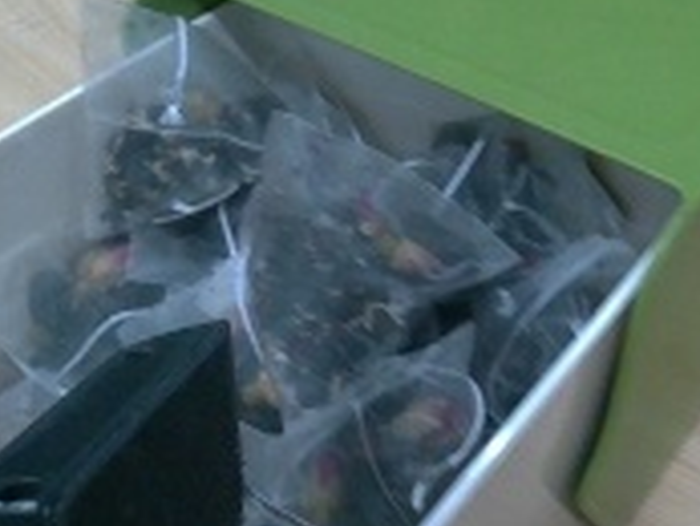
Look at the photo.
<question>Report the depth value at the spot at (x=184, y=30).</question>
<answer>Roughly 20.5 cm</answer>
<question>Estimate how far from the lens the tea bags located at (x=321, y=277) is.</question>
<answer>Roughly 16.5 cm</answer>
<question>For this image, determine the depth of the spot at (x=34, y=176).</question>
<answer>Roughly 21.1 cm</answer>
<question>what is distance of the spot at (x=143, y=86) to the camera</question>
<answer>Roughly 20.4 cm</answer>
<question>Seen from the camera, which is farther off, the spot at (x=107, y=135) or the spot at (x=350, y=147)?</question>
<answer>The spot at (x=107, y=135)</answer>
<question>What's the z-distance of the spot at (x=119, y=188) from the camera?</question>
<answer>Roughly 21.2 cm</answer>
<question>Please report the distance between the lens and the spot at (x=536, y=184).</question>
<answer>Roughly 18.3 cm</answer>
